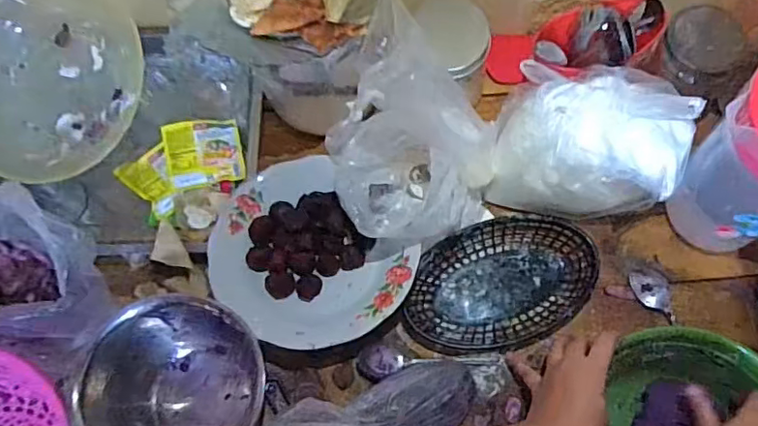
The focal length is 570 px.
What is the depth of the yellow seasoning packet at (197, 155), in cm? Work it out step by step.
Endpoints: (162, 155), (244, 155)
Physical size ≈ 9.7 cm
Apparent size = 244 - 162 = 82 px
Depth = focal length × physical size / apparent size = 570 × 9.7 / 82 = 67.4 cm
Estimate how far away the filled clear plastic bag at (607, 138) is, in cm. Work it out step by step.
Endpoints: (495, 138), (694, 138)
Physical size ≈ 20.7 cm
Apparent size = 694 - 495 = 199 px
Depth = focal length × physical size / apparent size = 570 × 20.7 / 199 = 59.3 cm
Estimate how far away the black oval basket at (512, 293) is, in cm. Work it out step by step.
Endpoints: (400, 321), (600, 261)
Physical size ≈ 23.4 cm
Apparent size = √((600 - 400)² + (321 - 261)²) = 209 px
Depth = focal length × physical size / apparent size = 570 × 23.4 / 209 = 63.8 cm
